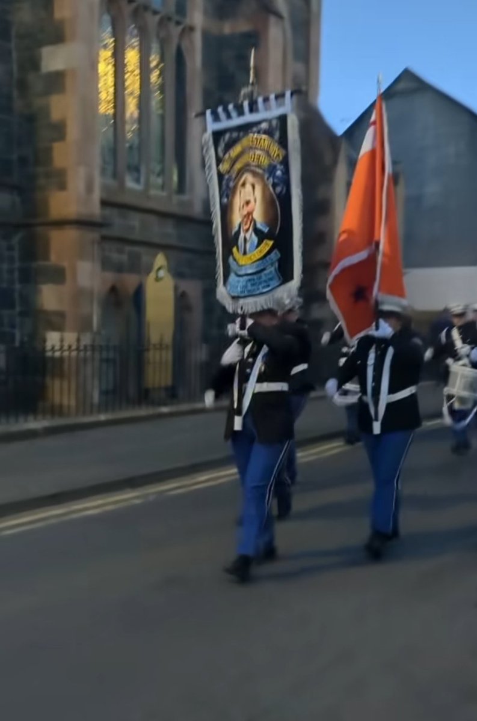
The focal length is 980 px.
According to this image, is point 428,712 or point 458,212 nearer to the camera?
point 428,712

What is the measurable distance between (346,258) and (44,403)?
8.71 meters

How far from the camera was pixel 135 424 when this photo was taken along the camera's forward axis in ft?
45.1

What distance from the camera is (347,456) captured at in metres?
11.5

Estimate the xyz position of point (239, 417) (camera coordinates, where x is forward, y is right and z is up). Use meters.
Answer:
(6.25, 0.00, -0.37)

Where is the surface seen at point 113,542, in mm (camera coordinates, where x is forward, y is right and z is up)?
(7230, -922, -1346)

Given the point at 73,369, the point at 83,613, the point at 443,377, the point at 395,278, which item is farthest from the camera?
the point at 73,369

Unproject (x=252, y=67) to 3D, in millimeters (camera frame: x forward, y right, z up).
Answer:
(7297, 103, 2181)

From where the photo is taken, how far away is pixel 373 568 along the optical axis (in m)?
6.43

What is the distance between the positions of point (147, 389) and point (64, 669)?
11449mm

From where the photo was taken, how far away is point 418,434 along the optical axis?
1362cm

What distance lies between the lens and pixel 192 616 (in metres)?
5.43

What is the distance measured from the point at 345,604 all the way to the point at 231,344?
5.85 ft

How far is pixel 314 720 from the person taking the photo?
4.07m

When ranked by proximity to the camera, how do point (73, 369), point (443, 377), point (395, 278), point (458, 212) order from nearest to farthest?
point (395, 278) → point (443, 377) → point (73, 369) → point (458, 212)

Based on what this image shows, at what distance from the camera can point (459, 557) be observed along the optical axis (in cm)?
674

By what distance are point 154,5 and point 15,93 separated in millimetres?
3067

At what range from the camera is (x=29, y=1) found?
15.1 metres

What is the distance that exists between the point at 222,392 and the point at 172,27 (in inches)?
478

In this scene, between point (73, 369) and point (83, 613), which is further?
point (73, 369)

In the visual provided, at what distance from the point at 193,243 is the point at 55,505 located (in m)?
9.78

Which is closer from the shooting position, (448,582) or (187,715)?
(187,715)

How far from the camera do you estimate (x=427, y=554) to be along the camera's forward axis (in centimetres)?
683
